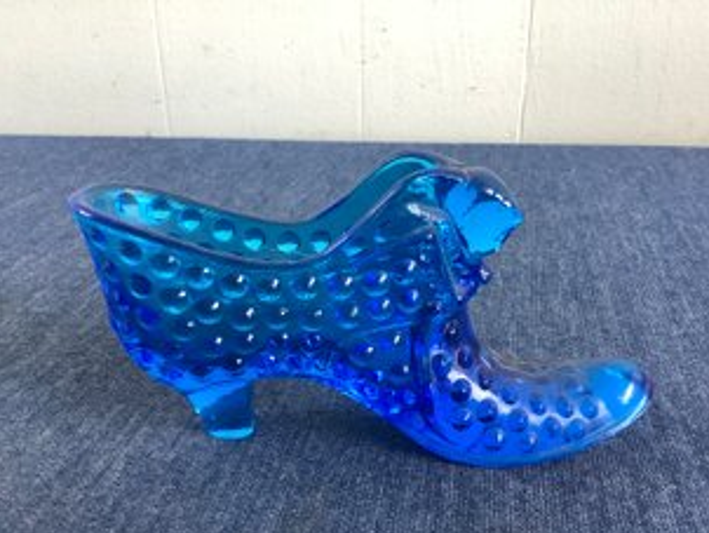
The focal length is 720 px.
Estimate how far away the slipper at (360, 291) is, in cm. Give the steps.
Edges: (72, 200), (647, 400)
True size parallel to the image plane ≈ 15.7 cm
Size in pixels = √((647 − 72)² + (400 − 200)²) = 609 px
Depth = focal length × true size ÷ size in pixels = 720 × 15.7 ÷ 609 = 18.6 cm
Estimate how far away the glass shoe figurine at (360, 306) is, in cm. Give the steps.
Edges: (72, 200), (647, 401)
True size parallel to the image plane ≈ 15.7 cm
Size in pixels = √((647 − 72)² + (401 − 200)²) = 609 px
Depth = focal length × true size ÷ size in pixels = 720 × 15.7 ÷ 609 = 18.6 cm
